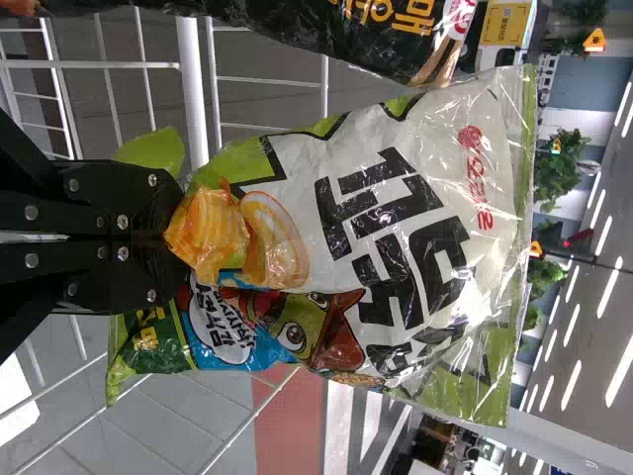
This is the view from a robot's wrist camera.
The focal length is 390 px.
(1) How far from the camera would you say pixel (388, 77) is? (in cm)
Solution: 18
(2) Pixel (186, 94) nearer to the lens than pixel (548, 437)?
Solution: nope
(3) Is it pixel (587, 452) or pixel (282, 36) that's closer to the camera?
Solution: pixel (282, 36)
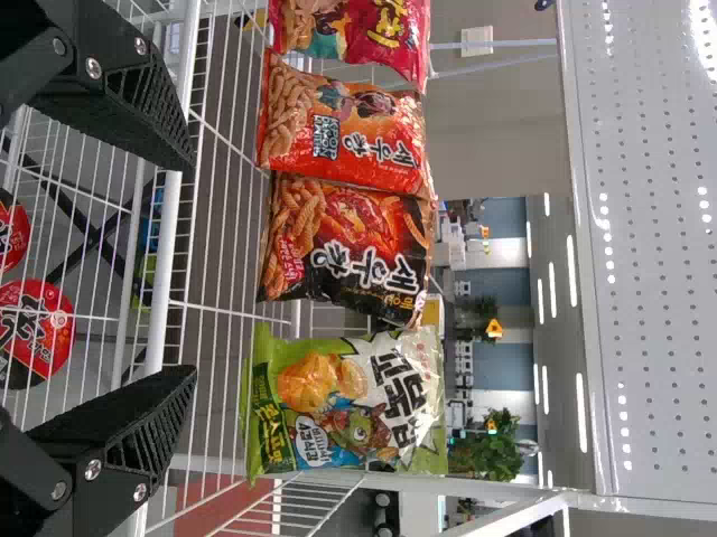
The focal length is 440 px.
(4) How far from the camera would you say pixel (641, 363) is? (in cm)
Solution: 46
(5) Is it pixel (689, 417) or pixel (497, 118) that's closer to the camera?
Solution: pixel (689, 417)
